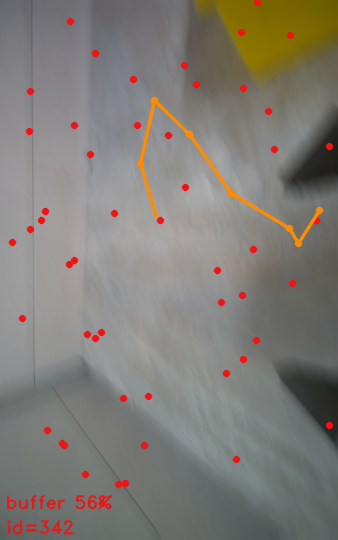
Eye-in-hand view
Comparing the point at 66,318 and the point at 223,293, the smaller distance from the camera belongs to the point at 223,293.
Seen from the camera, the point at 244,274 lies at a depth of 6.8 inches.
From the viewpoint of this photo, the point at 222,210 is 7.2 inches away.
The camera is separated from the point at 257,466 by 6.8 inches.
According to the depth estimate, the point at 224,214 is 7.2 inches from the camera.
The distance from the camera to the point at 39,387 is 14.1 inches.
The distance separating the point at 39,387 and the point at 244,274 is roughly 16.1 inches.
